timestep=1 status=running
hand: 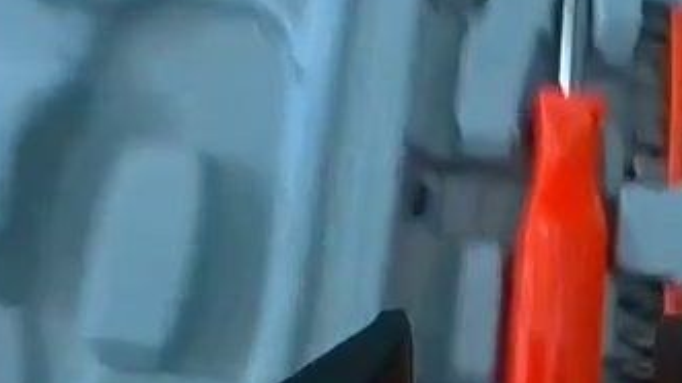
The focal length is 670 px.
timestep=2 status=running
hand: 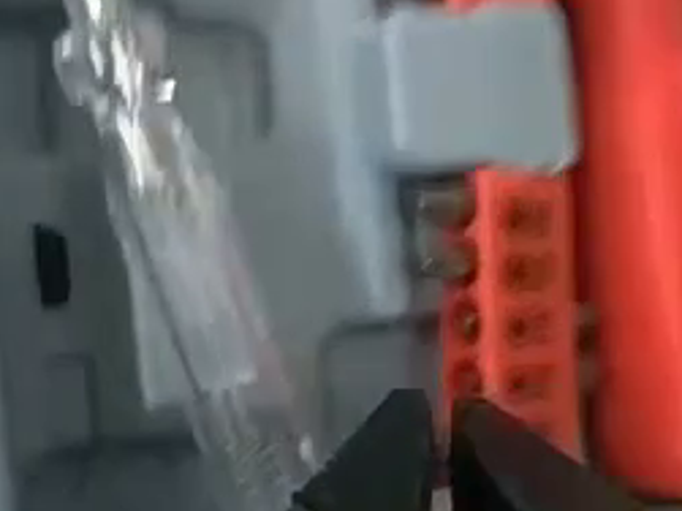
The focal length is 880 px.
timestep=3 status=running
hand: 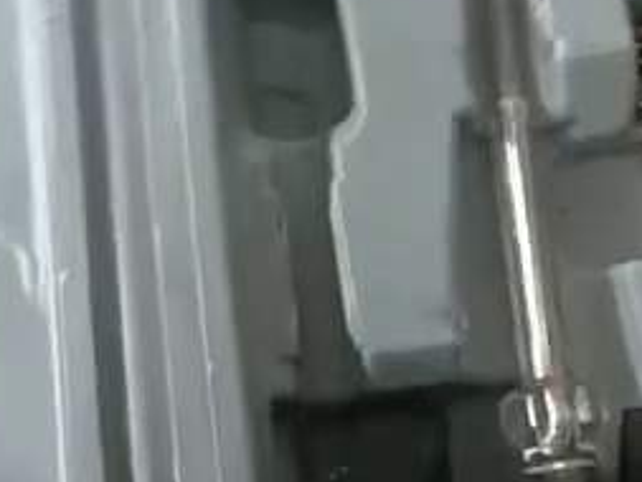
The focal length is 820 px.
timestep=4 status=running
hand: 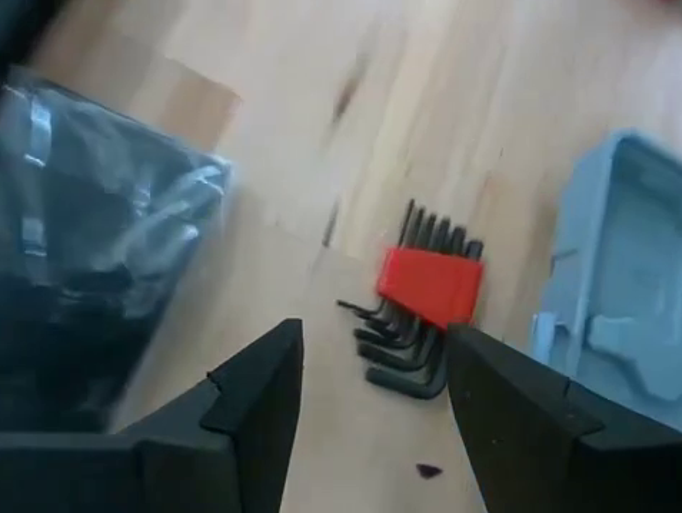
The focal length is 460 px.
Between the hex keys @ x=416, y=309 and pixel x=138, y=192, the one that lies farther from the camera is the hex keys @ x=416, y=309.
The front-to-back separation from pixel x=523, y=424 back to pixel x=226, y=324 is 0.066 m.
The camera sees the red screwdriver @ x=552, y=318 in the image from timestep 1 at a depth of 0.137 m.
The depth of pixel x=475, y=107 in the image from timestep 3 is 0.102 m.
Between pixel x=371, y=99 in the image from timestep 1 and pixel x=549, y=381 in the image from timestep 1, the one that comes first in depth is pixel x=549, y=381 in the image from timestep 1.
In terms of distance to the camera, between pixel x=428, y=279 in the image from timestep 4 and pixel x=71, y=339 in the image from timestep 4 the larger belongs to pixel x=428, y=279 in the image from timestep 4.
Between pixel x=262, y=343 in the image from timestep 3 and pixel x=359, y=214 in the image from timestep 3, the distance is 0.020 m.
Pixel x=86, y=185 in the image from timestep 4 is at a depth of 0.121 m.
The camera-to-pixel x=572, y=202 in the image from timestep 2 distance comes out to 0.129 m.
